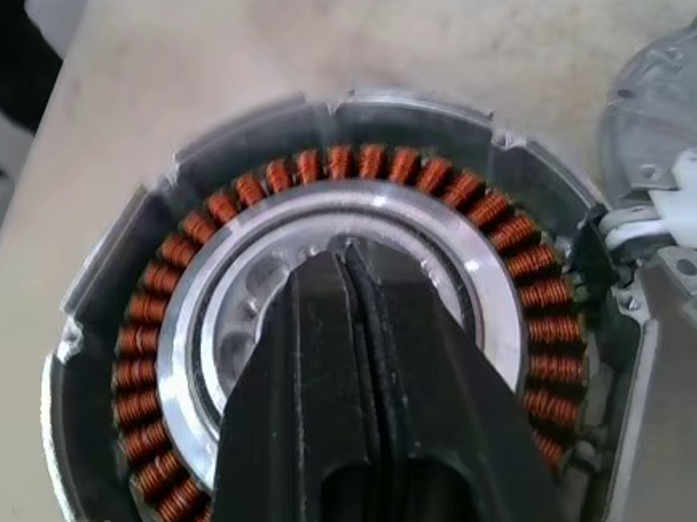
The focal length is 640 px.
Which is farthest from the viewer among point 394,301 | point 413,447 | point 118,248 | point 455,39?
point 455,39

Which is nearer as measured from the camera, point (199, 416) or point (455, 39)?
point (199, 416)

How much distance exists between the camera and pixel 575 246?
10.1 centimetres

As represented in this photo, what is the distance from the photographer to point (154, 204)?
11.1 cm

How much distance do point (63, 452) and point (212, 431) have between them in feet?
0.070

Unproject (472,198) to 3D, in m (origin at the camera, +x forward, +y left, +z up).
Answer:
(0.106, -0.020, 0.010)

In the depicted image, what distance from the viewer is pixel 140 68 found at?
0.175 m

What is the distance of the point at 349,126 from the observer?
0.117 metres

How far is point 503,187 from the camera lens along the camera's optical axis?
0.363 ft

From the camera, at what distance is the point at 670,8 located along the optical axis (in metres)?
0.151

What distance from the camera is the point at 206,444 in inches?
3.57

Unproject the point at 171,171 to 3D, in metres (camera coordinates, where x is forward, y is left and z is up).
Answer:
(0.112, 0.032, 0.016)

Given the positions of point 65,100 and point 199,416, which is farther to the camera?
point 65,100

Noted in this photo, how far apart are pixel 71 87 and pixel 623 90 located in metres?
0.146

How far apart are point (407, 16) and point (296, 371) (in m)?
0.129

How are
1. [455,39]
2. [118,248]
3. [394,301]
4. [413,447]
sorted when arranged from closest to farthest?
[413,447], [394,301], [118,248], [455,39]

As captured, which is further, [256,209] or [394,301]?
[256,209]

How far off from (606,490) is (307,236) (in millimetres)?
55

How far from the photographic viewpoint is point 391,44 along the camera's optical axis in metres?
0.164

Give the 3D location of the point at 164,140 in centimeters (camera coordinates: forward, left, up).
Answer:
(16.1, 4.8, 3.1)

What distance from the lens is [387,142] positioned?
117 millimetres

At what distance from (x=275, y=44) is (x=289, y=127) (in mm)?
65

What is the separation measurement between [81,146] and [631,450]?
0.145 m
